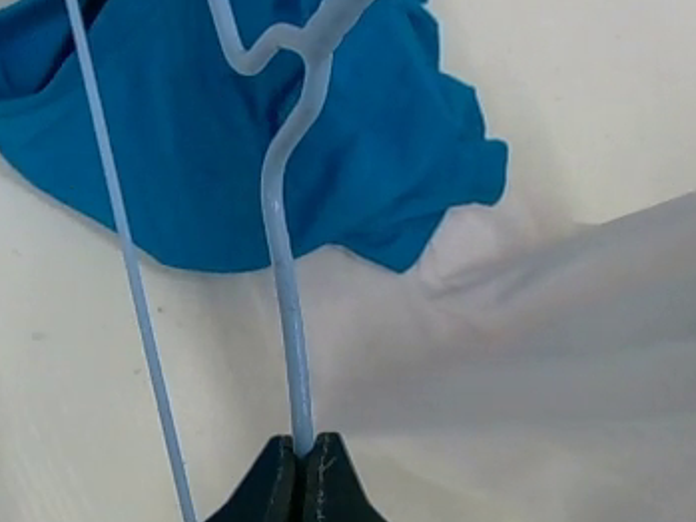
Seen from the camera, the spot at x=381, y=90 lies at a depth of 42.0cm.
The spot at x=344, y=387 appears at a camera distance of 42.5cm.
In this photo, of the spot at x=647, y=128 and the spot at x=218, y=335, the one closer to the camera is the spot at x=218, y=335.
In this image, the depth of the spot at x=44, y=80 is roughly 35.6cm.
